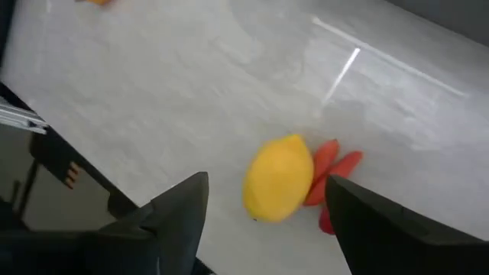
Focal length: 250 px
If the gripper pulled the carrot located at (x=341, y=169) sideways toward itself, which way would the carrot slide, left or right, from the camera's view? Left
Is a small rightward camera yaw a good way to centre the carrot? Yes
